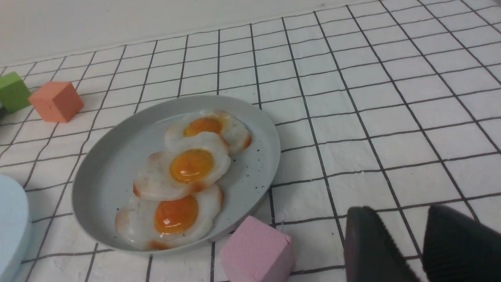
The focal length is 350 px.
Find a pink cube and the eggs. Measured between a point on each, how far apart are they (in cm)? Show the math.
Pink cube: pixel (256, 251), depth ≈ 21.2 cm
Eggs: pixel (191, 164), depth ≈ 30.5 cm
Offset in the image plane ≈ 7.3 cm
Depth offset = 30.5 - 21.2 = 9.3 cm
Distance = √(offset in the image plane² + depth offset²) = √(7.3² + 9.3²) = 11.8 cm
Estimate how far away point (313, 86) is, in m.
0.393
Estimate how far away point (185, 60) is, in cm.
48.8
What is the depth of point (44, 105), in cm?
41.4
